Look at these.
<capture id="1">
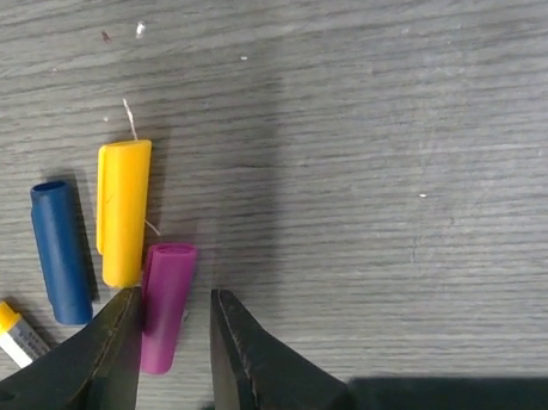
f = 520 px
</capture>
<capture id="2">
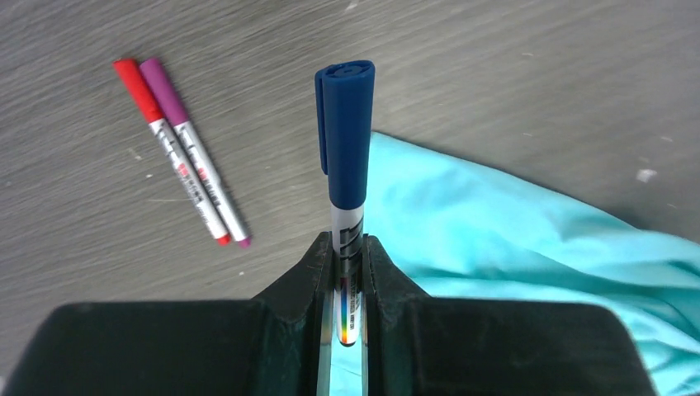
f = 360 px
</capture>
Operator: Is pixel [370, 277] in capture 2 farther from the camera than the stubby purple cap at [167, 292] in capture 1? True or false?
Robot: False
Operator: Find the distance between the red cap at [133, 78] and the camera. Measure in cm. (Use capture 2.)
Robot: 22.1 centimetres
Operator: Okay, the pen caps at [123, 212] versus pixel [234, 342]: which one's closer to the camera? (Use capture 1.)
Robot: Pixel [234, 342]
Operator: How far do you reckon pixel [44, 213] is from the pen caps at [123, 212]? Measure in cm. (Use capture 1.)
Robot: 2.3 centimetres
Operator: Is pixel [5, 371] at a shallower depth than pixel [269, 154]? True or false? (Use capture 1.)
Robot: False
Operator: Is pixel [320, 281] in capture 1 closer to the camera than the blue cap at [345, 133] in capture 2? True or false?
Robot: False
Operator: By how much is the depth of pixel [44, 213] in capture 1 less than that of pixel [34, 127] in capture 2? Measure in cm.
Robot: 11.2 centimetres
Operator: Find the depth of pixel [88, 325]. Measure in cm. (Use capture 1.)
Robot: 10.4 centimetres
